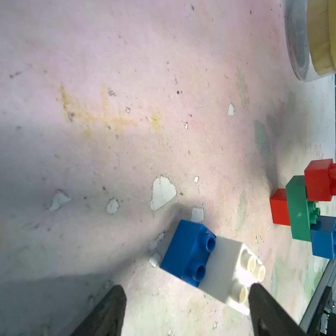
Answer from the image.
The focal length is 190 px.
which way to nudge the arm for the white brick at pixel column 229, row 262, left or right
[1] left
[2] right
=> [2] right
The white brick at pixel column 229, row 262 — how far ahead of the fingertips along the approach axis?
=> 13 mm
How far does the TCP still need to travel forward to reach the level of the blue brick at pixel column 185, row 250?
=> 18 mm
